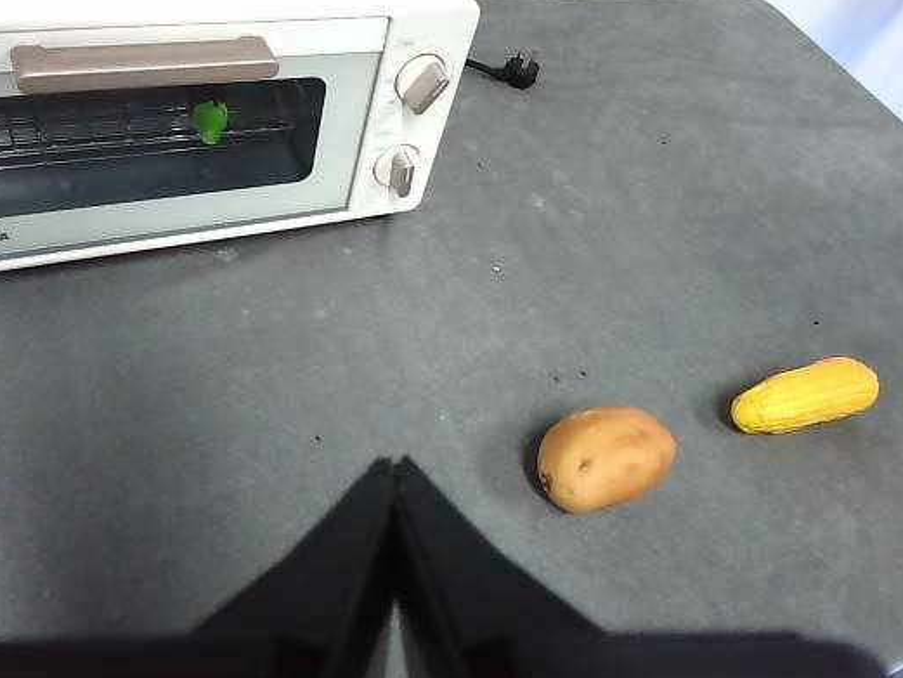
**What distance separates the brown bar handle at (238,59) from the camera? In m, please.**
0.424 m

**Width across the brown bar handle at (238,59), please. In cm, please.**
2.3 cm

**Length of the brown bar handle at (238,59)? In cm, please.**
13.0 cm

